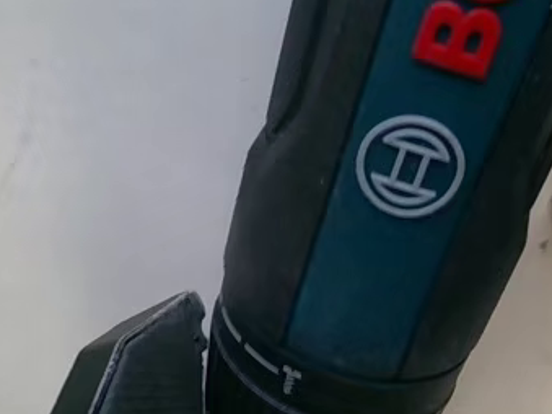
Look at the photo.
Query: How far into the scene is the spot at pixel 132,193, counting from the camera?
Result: ~117 millimetres
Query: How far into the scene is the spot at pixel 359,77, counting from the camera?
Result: ~70 millimetres
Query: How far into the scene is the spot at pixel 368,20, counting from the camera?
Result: ~68 millimetres
